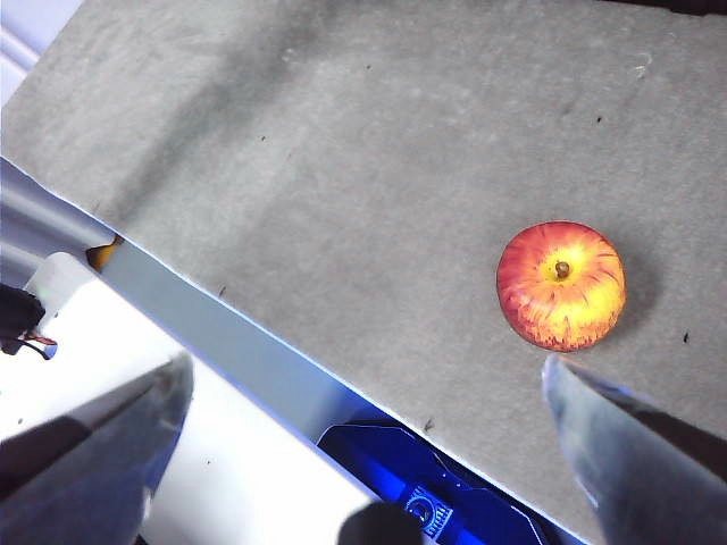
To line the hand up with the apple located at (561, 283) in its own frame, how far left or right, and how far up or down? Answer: Right 102 mm; down 34 mm.
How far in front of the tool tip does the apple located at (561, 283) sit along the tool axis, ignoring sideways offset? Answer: Around 140 mm.
